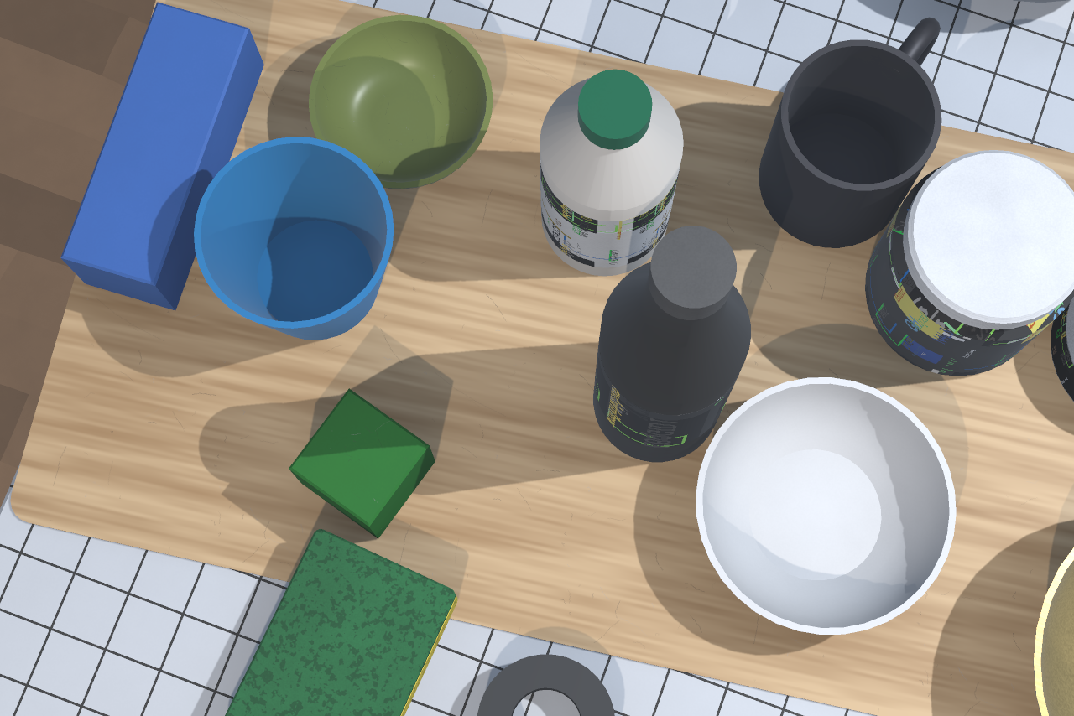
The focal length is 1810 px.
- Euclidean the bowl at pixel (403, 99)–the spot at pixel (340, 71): 3.4 cm
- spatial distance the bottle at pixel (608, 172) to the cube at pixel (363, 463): 17.2 cm
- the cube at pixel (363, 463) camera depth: 80.4 cm
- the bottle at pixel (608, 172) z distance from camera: 75.2 cm
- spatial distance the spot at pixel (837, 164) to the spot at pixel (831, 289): 6.2 cm
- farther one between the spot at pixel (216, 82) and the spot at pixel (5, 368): the spot at pixel (5, 368)
